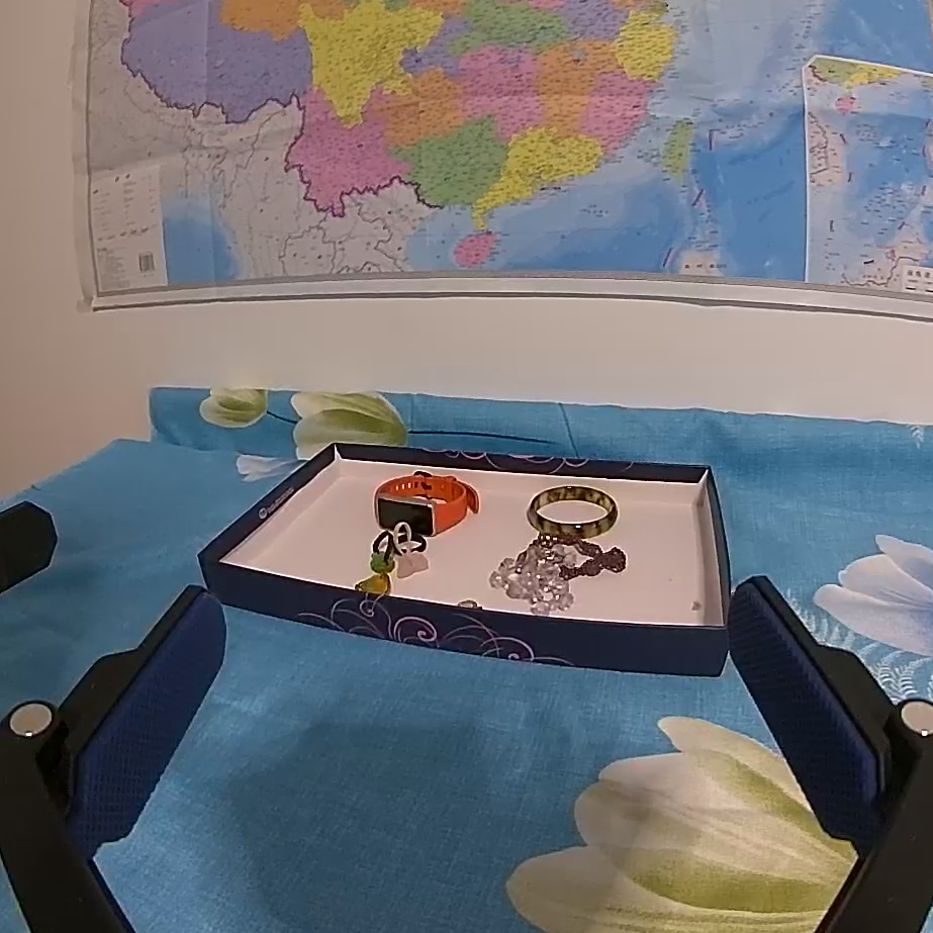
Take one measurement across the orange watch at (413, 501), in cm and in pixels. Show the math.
Physical size ≈ 6.9 cm
Edge pixels: (374, 495), (474, 512)
Apparent size = √((474 - 374)² + (512 - 495)²) = 101 px
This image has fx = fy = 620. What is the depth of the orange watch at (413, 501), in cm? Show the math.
Distance from the camera = focal length · physical size / apparent size = 620 · 6.9 / 101 = 42.4 cm
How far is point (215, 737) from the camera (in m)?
0.24
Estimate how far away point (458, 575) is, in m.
0.36
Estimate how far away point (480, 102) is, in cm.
46.6
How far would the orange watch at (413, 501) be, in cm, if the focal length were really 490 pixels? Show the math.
Distance from the camera = focal length · physical size / apparent size = 490 · 6.9 / 101 = 33.5 cm
